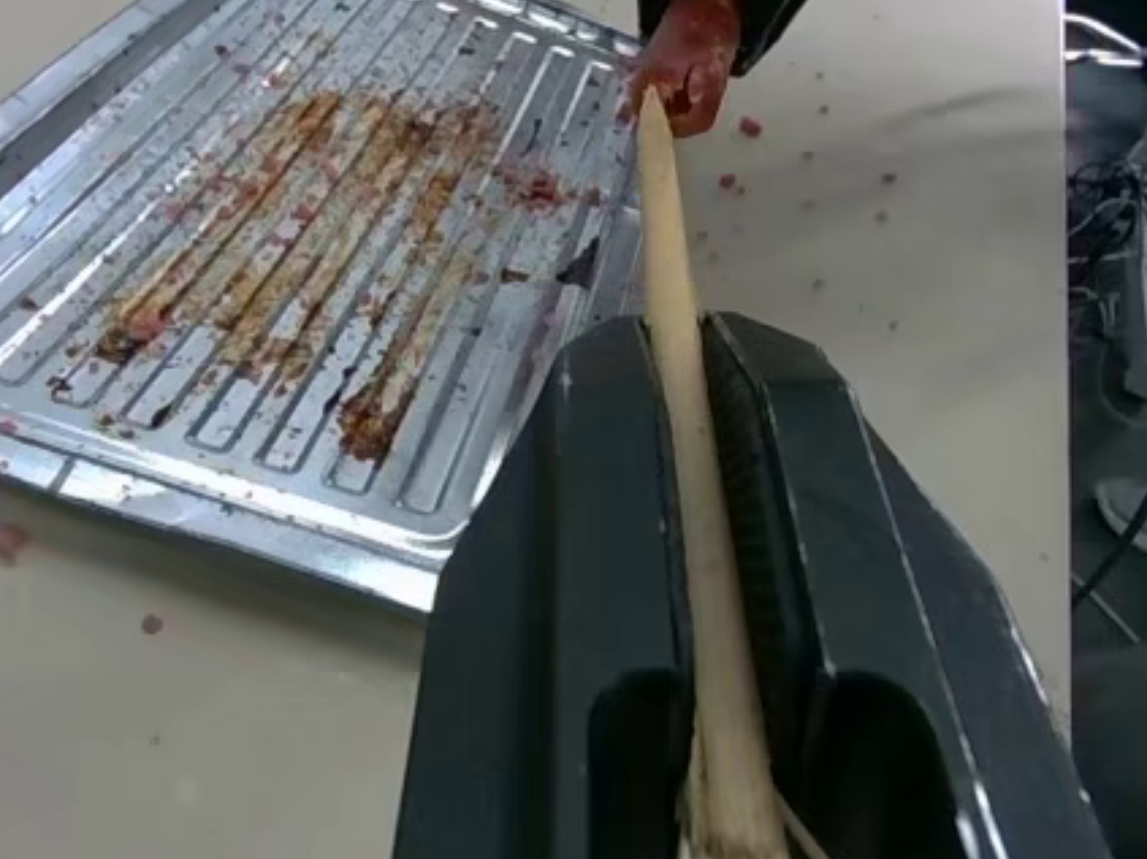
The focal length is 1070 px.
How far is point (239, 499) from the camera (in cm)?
17.9
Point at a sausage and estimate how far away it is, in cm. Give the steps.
Location: (692, 50)
Opposite edges: (663, 21), (737, 46)
Apparent size = sqrt((737 - 663)^2 + (46 - 21)^2) = 78 px
Physical size: about 1.7 cm
Distance = focal length * physical size / apparent size = 1070 * 1.7 / 78 = 23.3 cm
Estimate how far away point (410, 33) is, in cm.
31.8
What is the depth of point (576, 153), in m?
0.29
